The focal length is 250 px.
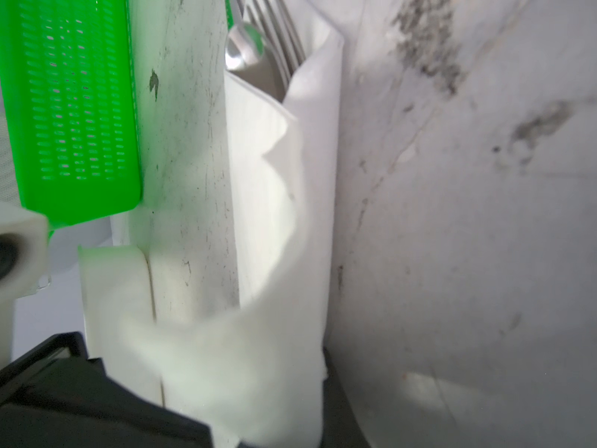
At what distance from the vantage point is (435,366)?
2.66 inches

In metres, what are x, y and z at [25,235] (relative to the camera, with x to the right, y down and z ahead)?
(-0.106, 0.004, 0.099)

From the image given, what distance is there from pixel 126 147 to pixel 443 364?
1.126 ft

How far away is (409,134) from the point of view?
2.59 inches

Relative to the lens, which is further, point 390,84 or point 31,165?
point 31,165

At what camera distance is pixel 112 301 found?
28.1 centimetres

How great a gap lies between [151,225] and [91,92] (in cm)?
13.9

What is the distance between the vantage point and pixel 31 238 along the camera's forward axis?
0.329ft

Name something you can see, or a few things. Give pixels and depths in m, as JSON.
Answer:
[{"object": "utensils", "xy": [268, 47], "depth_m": 0.085}]

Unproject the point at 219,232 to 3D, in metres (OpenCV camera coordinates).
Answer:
(-0.049, 0.005, 0.156)

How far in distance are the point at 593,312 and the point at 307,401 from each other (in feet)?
0.21

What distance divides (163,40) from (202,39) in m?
0.08

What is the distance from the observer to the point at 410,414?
7.4cm

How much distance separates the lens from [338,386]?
0.07 meters

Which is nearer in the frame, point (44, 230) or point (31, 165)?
point (44, 230)

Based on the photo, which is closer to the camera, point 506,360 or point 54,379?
point 506,360

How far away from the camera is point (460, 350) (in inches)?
2.46

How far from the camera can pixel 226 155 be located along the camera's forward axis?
141mm
